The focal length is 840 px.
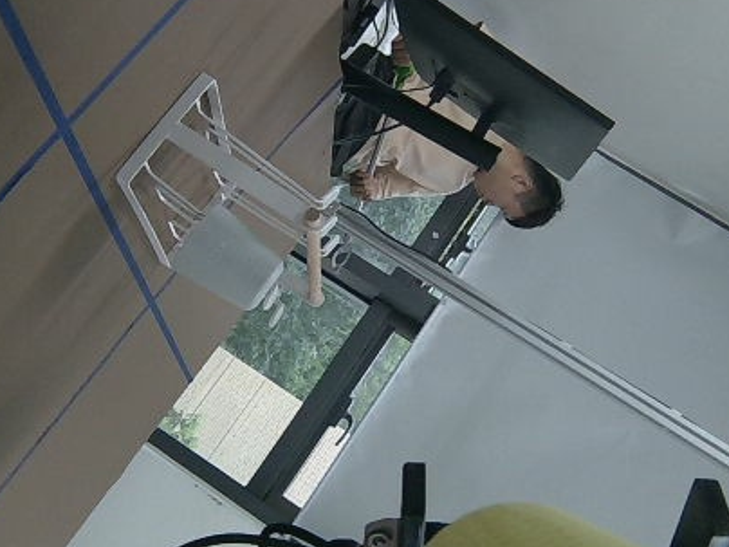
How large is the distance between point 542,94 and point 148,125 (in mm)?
503

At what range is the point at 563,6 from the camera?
8.491 ft

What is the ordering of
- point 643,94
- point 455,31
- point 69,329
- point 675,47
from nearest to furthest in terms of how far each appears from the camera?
1. point 69,329
2. point 455,31
3. point 675,47
4. point 643,94

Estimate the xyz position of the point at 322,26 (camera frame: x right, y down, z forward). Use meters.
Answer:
(-0.050, -0.288, 0.985)

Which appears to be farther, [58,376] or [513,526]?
[58,376]

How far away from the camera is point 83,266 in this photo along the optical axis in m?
0.785

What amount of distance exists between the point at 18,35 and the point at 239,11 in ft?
0.939

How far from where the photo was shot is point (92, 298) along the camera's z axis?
843 mm

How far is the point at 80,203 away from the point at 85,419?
409 mm

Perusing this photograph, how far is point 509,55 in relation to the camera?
1002 mm

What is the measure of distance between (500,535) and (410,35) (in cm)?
105.8

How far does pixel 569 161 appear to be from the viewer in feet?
4.169

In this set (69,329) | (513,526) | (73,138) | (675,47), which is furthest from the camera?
(675,47)

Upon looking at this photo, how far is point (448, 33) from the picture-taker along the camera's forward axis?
1052 mm

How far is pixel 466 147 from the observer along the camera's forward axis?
49.62 inches

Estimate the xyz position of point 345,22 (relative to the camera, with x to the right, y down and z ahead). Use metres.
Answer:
(-0.027, -0.362, 1.220)

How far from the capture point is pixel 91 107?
646mm

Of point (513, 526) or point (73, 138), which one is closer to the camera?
point (513, 526)

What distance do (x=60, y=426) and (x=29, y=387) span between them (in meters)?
0.149

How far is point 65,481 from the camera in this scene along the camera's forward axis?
108.4cm

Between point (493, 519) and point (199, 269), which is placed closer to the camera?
point (493, 519)

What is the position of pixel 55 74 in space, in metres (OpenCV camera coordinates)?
(-0.215, -0.138, 0.583)

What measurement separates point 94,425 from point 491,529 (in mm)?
949
